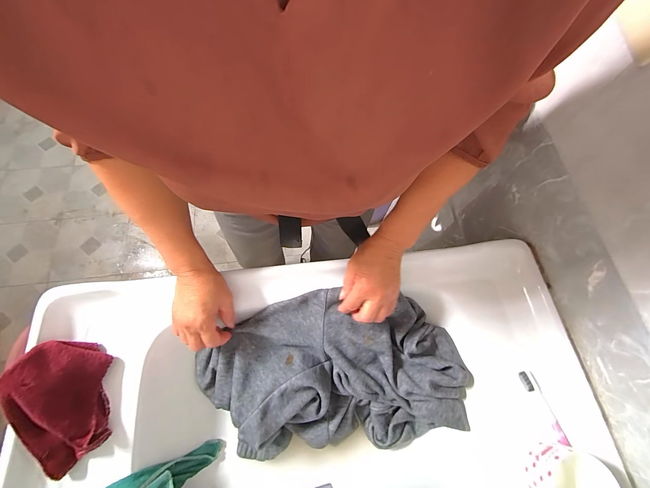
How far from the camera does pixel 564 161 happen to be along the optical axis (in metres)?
0.428

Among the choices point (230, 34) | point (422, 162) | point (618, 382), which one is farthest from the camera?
point (618, 382)

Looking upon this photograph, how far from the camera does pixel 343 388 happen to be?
1.551ft

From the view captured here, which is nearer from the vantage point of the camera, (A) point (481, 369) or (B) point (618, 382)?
(B) point (618, 382)

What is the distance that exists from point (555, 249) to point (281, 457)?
0.584m

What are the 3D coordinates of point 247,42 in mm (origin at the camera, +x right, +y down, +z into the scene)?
(-44, -114, 159)

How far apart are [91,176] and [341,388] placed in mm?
1636

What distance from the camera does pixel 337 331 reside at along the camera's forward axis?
46.8 centimetres

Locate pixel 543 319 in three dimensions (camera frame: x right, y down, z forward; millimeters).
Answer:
(360, 124, 462)

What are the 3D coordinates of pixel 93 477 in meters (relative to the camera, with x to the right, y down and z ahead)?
(-0.313, 0.316, 0.380)

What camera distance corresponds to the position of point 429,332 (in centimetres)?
48.5

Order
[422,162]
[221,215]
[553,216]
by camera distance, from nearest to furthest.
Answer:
[422,162], [553,216], [221,215]

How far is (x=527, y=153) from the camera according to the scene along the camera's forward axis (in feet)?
1.607

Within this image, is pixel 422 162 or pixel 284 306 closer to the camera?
pixel 422 162

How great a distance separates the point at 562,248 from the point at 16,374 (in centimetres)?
78.7

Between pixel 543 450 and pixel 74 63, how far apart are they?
614 mm

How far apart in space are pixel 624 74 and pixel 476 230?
1.186 feet

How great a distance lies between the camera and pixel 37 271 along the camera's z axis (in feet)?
4.043

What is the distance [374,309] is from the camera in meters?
0.416

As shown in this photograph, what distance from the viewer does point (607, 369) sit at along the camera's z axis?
396 millimetres

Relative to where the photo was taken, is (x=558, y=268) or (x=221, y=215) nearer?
(x=558, y=268)

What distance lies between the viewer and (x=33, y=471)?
14.11 inches

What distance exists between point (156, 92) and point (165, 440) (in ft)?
1.619
